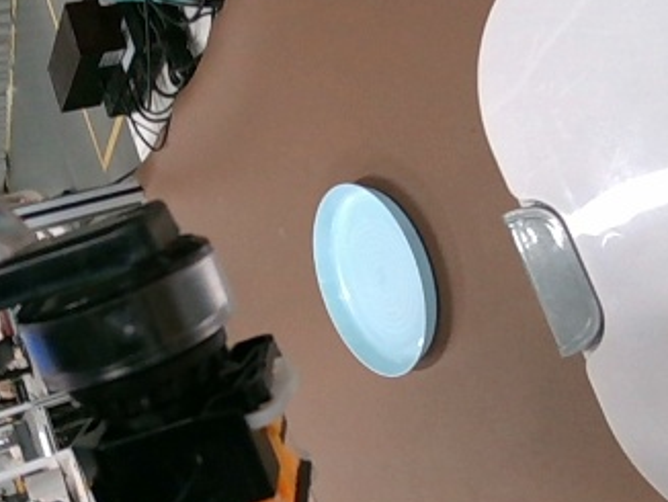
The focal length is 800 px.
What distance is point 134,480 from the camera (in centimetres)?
12.7

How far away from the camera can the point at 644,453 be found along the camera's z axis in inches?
12.44

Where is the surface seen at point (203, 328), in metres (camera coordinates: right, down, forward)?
(-0.022, 0.013, 0.132)

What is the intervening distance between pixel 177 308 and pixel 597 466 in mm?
503

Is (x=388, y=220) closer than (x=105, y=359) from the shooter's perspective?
No

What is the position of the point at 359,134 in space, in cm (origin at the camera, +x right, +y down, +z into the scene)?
(2.2, -10.6, 72.7)

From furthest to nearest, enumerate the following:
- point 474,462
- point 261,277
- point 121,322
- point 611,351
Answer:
point 261,277, point 474,462, point 611,351, point 121,322

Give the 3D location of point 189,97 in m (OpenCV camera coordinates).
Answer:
(-0.197, -0.208, 1.067)

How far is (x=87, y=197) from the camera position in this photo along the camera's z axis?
51.14 inches

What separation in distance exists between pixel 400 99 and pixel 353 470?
454 millimetres

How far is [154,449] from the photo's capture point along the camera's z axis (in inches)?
4.98

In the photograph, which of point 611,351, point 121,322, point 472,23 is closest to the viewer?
point 121,322

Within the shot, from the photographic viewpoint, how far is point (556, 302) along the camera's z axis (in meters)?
0.333

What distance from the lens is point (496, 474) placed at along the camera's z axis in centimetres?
67.2

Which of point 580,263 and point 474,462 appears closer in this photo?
point 580,263

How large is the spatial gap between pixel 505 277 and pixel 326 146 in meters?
0.258

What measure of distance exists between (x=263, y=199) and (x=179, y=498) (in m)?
0.823

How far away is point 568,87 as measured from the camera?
304 mm

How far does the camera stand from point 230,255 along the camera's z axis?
1086 millimetres

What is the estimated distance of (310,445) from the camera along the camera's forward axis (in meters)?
1.002

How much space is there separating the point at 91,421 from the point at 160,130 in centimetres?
110.3

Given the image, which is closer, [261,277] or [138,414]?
[138,414]

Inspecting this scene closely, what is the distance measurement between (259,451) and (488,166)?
48.2 cm
